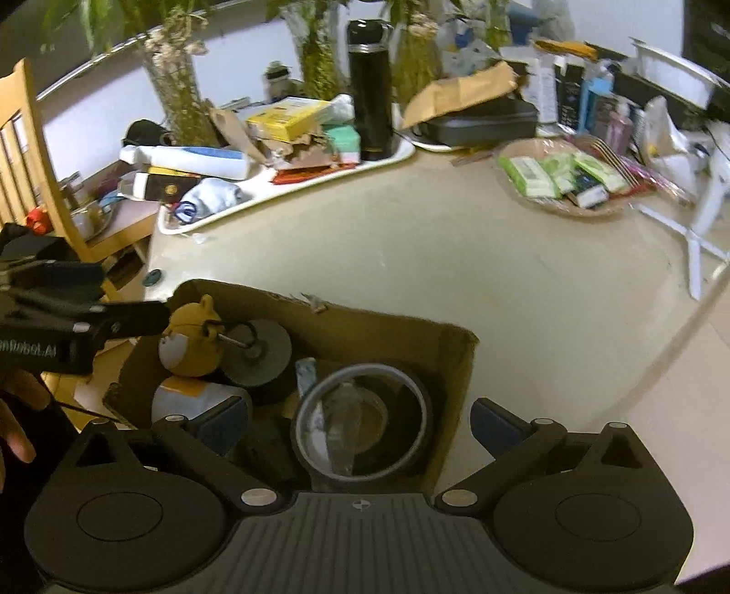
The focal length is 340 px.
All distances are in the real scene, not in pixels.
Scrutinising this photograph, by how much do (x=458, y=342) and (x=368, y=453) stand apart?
3.47 inches

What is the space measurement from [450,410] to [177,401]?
179 mm

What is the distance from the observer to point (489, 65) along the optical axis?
0.547m

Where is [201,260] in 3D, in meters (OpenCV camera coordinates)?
(-0.204, -0.075, 0.404)

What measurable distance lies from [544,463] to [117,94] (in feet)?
3.970

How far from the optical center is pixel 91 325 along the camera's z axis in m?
0.113

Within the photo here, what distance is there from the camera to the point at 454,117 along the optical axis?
18.00 inches

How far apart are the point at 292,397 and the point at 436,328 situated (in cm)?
11.9

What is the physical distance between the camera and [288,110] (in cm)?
45.5

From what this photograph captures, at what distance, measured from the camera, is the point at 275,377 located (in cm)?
23.5

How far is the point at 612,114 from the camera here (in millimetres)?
448

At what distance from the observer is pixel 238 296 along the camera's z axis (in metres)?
0.253

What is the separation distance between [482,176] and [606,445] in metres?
0.488

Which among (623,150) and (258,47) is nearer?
(623,150)

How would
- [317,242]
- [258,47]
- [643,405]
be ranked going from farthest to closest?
[258,47] > [317,242] > [643,405]

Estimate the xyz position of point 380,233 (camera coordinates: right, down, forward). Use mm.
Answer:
(24, -100, 396)

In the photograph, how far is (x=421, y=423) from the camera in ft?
0.655

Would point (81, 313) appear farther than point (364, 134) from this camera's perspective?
No

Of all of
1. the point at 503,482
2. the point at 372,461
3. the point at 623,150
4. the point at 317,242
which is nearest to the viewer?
the point at 503,482

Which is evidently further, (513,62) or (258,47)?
(258,47)

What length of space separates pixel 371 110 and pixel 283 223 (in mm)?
227

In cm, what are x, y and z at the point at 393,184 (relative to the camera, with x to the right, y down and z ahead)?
(4.7, -19.4, 46.9)

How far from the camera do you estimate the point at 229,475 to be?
2.45 inches
